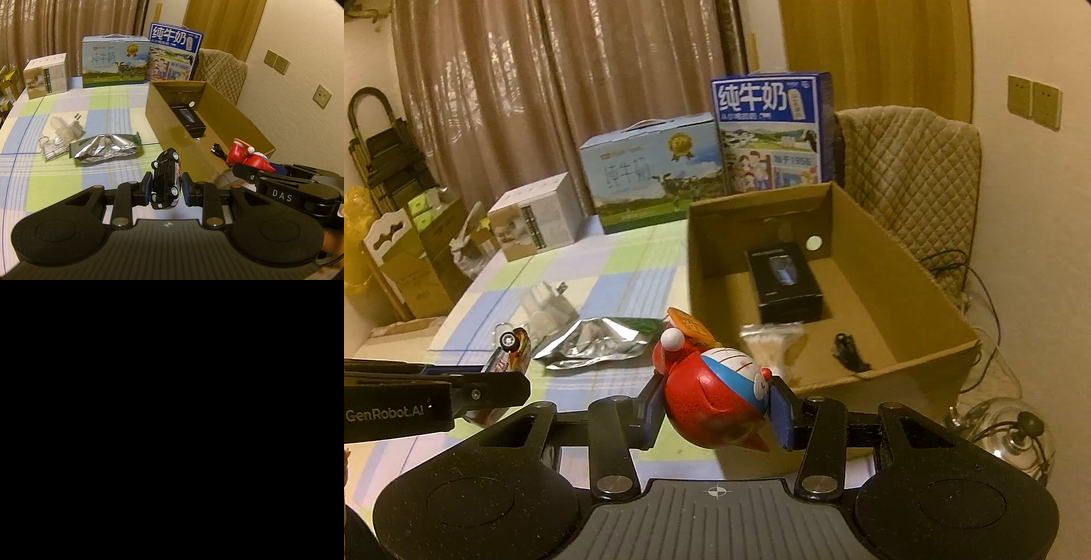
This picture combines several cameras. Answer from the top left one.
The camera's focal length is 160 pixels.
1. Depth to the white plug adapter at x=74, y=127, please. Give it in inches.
14.4in
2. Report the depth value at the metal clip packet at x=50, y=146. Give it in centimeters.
33.8cm
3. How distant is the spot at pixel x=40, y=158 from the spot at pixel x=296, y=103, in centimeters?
107.2cm
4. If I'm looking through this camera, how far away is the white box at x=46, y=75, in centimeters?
44.2cm
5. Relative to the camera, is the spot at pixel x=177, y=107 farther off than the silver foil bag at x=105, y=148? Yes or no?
yes
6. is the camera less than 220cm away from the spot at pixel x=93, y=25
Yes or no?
yes
